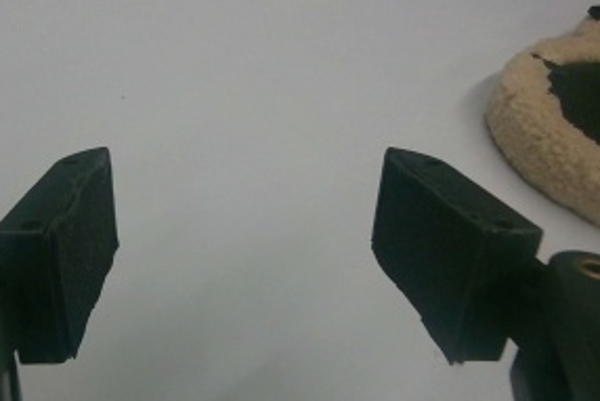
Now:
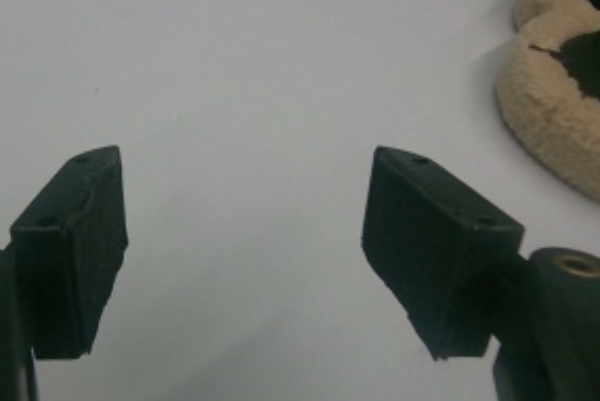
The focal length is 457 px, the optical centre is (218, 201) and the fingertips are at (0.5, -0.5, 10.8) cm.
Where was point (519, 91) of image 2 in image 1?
[507, 104]
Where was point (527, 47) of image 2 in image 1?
[527, 54]
